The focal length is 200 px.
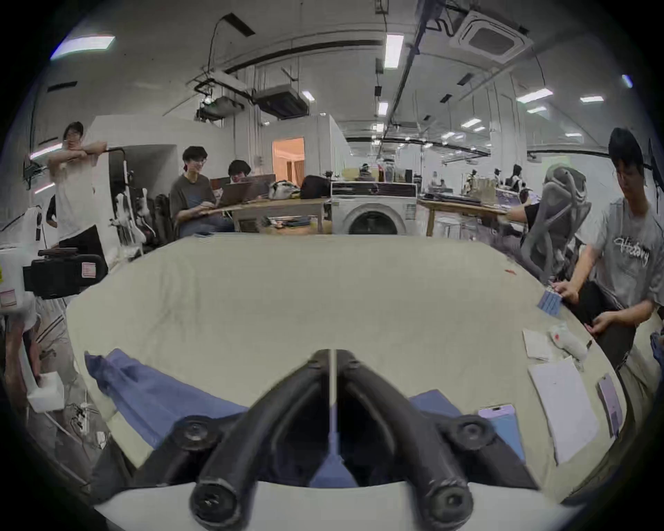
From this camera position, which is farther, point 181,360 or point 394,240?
point 394,240

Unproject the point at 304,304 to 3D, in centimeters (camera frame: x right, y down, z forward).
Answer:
(-6.7, 9.3, 46.2)

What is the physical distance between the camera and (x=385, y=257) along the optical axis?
2.423 ft

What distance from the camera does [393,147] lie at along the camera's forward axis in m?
6.894

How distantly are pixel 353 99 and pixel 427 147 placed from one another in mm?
3561

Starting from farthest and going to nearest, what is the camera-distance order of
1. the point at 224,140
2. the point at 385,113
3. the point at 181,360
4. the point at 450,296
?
1. the point at 385,113
2. the point at 224,140
3. the point at 450,296
4. the point at 181,360

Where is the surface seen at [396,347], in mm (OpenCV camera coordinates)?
(116, 148, 324)

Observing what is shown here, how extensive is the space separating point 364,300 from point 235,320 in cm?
30.9

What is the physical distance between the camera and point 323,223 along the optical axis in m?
1.476

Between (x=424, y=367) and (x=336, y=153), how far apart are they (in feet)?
23.018

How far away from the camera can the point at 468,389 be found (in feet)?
0.708

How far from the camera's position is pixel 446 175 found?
640.1 cm

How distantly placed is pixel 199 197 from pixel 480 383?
84.77 inches

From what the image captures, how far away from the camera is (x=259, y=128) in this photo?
16.919 feet

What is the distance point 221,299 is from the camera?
1.565 feet

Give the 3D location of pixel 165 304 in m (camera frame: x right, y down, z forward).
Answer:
(-0.490, 0.112, 0.437)

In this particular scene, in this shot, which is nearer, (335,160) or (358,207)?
(358,207)

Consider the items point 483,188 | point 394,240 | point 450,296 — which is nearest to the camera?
point 450,296

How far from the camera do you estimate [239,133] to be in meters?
4.796

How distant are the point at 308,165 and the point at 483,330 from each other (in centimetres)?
636.3

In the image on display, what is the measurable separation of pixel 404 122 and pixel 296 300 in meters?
8.813

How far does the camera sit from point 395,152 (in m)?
6.959

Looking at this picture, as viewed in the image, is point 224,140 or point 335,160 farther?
point 335,160
